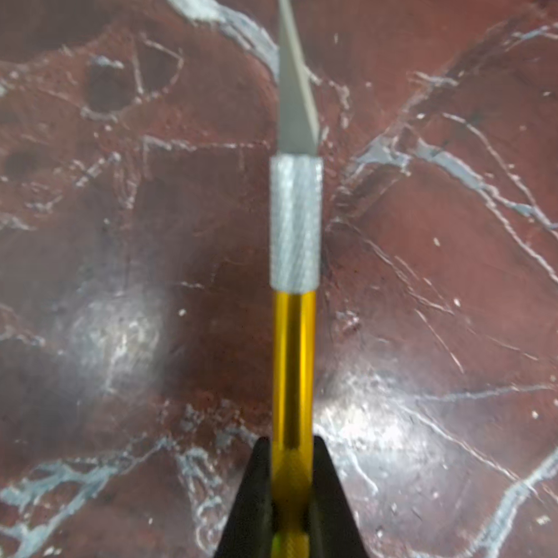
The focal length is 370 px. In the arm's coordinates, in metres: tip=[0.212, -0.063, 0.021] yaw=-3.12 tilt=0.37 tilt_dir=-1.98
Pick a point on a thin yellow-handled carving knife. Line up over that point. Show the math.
Thin yellow-handled carving knife: pixel (291, 506)
Where the gripper would land: (286, 450)
Error right in the picture ≈ -0.003 m
Error up in the picture ≈ 0.005 m (measured in the arm's xy plane; from this camera angle, the point appears below the landing spot)
Picture right, in the arm's axes = (cos(yaw), sin(yaw)) = (cos(-3.12), sin(-3.12)) = (-1.000, -0.022)
Picture up, in the arm's axes = (-sin(yaw), cos(yaw)) = (0.022, -1.000)
Move = error right * picture right + error up * picture up = -0.003 * (-1.000, -0.022) + 0.005 * (0.022, -1.000) = (0.003, -0.005) m
New position = tip + move = (0.212, -0.063) + (0.003, -0.005) = (0.215, -0.068) m
Distance to move = sqrt(0.003^2 + (-0.005)^2) = 0.006 m
Lined up before moving (within 0.02 m)? 0.006 < 0.02, so yes
